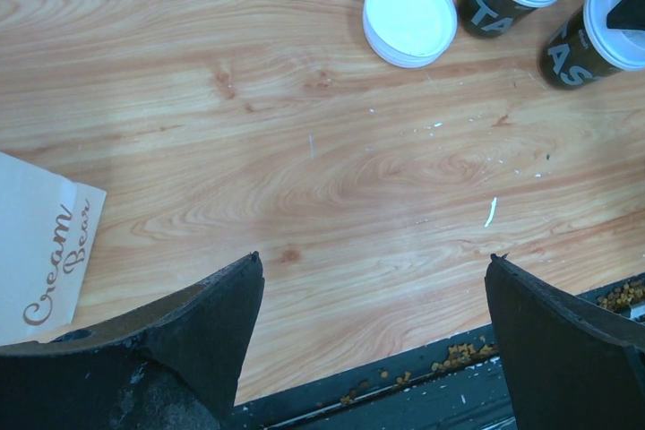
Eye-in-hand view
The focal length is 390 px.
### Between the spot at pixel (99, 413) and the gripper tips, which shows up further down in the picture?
The spot at pixel (99, 413).

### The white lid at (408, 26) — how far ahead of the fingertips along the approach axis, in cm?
30.1 cm.

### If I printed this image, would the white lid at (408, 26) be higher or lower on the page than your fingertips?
Higher.

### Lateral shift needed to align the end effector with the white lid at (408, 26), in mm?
31 mm right.

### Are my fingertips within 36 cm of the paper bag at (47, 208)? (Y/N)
Y.

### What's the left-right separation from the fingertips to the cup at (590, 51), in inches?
7.7 in right.

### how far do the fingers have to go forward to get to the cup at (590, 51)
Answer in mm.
262 mm.

